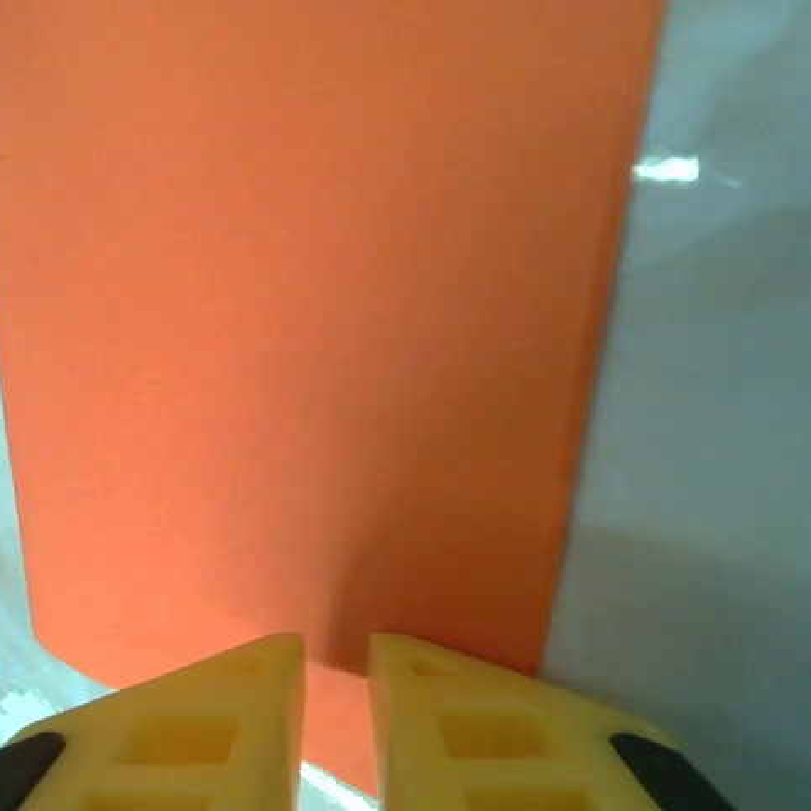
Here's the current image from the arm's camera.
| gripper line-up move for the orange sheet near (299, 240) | left 0.5 cm, then up 5.7 cm |
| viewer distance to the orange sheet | 7.6 cm |
